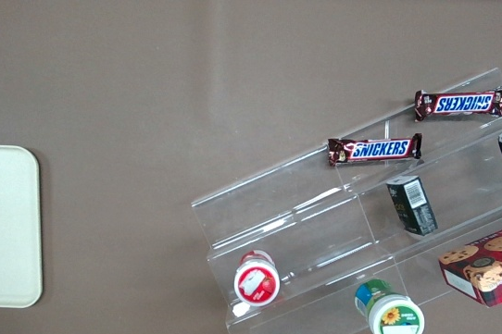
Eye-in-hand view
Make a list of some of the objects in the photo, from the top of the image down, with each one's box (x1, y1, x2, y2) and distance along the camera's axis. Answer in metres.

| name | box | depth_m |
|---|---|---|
| chocolate candy bar | [328, 133, 422, 167] | 0.538 |
| small black box | [386, 176, 438, 235] | 0.455 |
| white plastic jar | [233, 250, 280, 306] | 0.392 |

